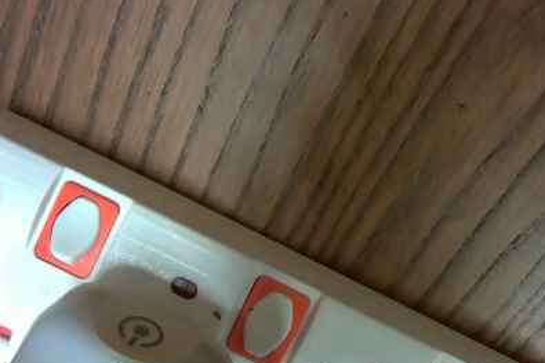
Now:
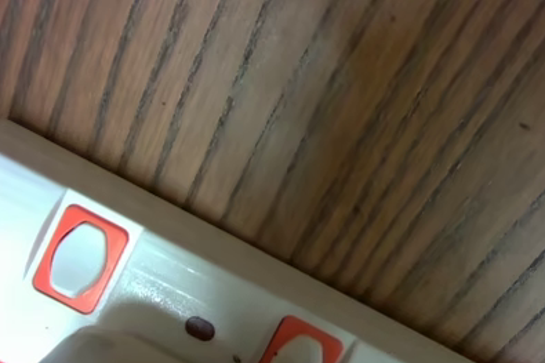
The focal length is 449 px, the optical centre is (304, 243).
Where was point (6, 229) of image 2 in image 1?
[10, 204]
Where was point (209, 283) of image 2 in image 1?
[191, 248]
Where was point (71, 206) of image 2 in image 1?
[68, 182]
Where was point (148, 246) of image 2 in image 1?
[137, 216]
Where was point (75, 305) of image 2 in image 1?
[72, 271]
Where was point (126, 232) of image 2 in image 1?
[117, 204]
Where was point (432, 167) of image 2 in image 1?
[385, 144]
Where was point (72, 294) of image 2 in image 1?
[70, 261]
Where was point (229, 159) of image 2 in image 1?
[208, 141]
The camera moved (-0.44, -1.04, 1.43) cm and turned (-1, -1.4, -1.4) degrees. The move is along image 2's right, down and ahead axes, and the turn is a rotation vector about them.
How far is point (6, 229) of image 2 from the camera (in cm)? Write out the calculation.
Match in image 1: (10, 204)
Lens distortion: small
With the camera's turn undone = (10, 204) rotated by (1, 1.4, 1.4) degrees = (26, 190)
Parallax in y = 190 - 229 = -39 px
Pixels from centre = 190 - 243 = -53 px
Depth = (focal length * move down - pixels from centre * move ahead) / parallax = (449 * (-1.04) - (-53) * 1.43) / (-39) = (-466.96 - (-75.79)) / (-39) = -391.17 / (-39) = 10.0 cm
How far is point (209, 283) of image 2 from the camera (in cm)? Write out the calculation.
Match in image 1: (191, 248)
Lens distortion: small
With the camera's turn undone = (191, 248) rotated by (1, 1.4, 1.4) degrees = (203, 238)
Parallax in y = 238 - 283 = -45 px
Pixels from centre = 238 - 243 = -5 px
Depth = (focal length * move down - pixels from centre * move ahead) / parallax = (449 * (-1.04) - (-5) * 1.43) / (-45) = (-466.96 - (-7.15)) / (-45) = -459.81 / (-45) = 10.2 cm
